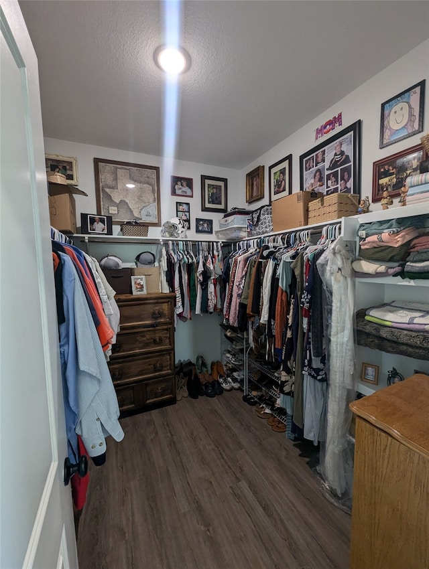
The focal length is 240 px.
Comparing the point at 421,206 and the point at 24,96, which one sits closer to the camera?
the point at 24,96

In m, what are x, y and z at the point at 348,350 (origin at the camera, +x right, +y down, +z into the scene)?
(0.79, 0.39, 1.43)

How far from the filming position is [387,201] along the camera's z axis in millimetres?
1449

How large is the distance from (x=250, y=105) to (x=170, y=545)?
2.84 m

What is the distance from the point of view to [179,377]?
2777 millimetres

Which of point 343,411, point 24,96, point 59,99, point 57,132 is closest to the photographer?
point 24,96

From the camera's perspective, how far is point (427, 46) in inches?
51.7

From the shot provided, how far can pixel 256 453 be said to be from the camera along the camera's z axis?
71.9 inches

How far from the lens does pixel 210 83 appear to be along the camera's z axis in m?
1.61

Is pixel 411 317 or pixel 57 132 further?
pixel 57 132

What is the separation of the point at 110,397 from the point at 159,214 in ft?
7.16

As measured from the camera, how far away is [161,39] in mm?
1303

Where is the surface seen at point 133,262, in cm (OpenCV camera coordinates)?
(-90, -24, 268)

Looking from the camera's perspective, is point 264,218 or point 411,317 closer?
point 411,317

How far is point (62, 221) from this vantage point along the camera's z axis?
189cm

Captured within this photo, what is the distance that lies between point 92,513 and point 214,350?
1912 mm

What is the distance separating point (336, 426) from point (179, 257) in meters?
1.93

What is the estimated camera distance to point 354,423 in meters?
1.55

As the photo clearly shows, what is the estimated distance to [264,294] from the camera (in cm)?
193

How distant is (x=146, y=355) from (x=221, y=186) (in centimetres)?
218

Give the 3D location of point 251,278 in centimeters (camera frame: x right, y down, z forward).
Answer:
(32, -5, 208)

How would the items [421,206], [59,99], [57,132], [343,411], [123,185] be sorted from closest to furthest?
[421,206]
[343,411]
[59,99]
[57,132]
[123,185]

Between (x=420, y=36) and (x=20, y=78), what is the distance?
1.93 meters
